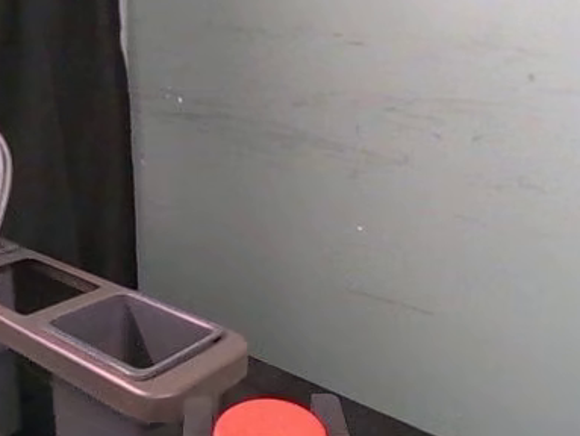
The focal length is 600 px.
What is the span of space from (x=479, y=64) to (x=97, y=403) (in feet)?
1.868

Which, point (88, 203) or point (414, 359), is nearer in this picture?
point (414, 359)

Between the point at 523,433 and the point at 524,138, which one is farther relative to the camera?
the point at 523,433

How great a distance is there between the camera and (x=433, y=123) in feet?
2.328

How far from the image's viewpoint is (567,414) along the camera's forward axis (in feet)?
2.327

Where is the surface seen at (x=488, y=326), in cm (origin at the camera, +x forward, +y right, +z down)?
(73.4, 23.0, 12.7)

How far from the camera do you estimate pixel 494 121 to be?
26.53 inches

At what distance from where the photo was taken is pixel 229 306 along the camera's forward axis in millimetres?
953

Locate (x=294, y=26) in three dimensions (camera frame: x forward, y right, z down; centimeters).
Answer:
(77.6, 0.5, -25.0)

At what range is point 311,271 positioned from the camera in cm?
85.3

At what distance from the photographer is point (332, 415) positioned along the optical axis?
15.4cm

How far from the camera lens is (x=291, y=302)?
884 mm

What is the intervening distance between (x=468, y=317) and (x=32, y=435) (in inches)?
20.23

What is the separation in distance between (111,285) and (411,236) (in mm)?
523

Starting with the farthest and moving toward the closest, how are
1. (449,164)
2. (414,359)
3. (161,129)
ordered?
1. (161,129)
2. (414,359)
3. (449,164)

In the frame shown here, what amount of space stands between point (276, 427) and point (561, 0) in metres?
0.604

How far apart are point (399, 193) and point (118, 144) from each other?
47.1 cm

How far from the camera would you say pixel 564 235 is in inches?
26.20

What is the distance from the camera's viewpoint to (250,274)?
2.999ft

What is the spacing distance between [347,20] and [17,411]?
0.578m

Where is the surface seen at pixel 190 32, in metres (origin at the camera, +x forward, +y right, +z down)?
(0.870, -0.149, -0.277)

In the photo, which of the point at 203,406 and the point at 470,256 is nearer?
the point at 203,406

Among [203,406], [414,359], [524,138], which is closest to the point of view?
[203,406]
